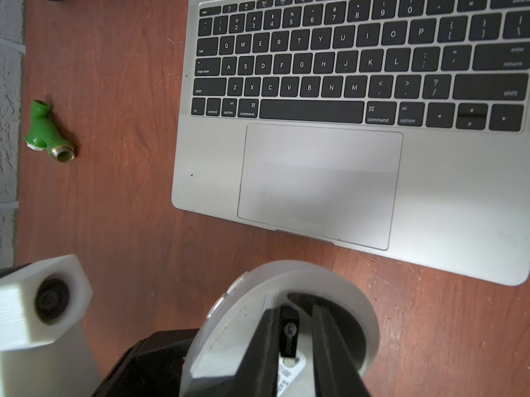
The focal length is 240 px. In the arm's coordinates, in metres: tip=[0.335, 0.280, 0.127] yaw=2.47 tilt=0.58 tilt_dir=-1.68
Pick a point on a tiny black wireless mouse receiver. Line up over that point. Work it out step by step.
Tiny black wireless mouse receiver: pixel (288, 332)
Going straight down, the gripper lands at: (299, 323)
Gap right in the image ~ 0.000 m
Gap up in the image ~ 0.001 m
Image right, in the arm's axes = (cos(yaw), sin(yaw)) = (cos(2.47), sin(2.47)) = (-0.783, 0.622)
Image up, in the arm's axes = (-sin(yaw), cos(yaw)) = (-0.622, -0.783)
Move = gap right * image right + gap up * image up = 0.000 * (-0.783, 0.622) + 0.001 * (-0.622, -0.783) = (-0.001, -0.001) m
New position = tip + move = (0.335, 0.280) + (-0.001, -0.001) = (0.334, 0.279) m
Distance to move = sqrt((-0.001)**2 + (-0.001)**2) = 0.001 m
Lined up before moving (within 0.02 m)? 0.001 < 0.02, so yes
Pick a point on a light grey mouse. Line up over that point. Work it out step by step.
Light grey mouse: pixel (337, 284)
Going straight down, the gripper lands at: (299, 323)
Gap right in the image ~ 0.015 m
Gap up in the image ~ 0.015 m
Image right, in the arm's axes = (cos(yaw), sin(yaw)) = (cos(2.47), sin(2.47)) = (-0.783, 0.622)
Image up, in the arm's axes = (-sin(yaw), cos(yaw)) = (-0.622, -0.783)
Move = gap right * image right + gap up * image up = 0.015 * (-0.783, 0.622) + 0.015 * (-0.622, -0.783) = (-0.021, -0.002) m
New position = tip + move = (0.335, 0.280) + (-0.021, -0.002) = (0.314, 0.278) m
Distance to move = sqrt((-0.021)**2 + (-0.002)**2) = 0.021 m
Lined up before moving (within 0.02 m)? 0.021 >= 0.02, so no
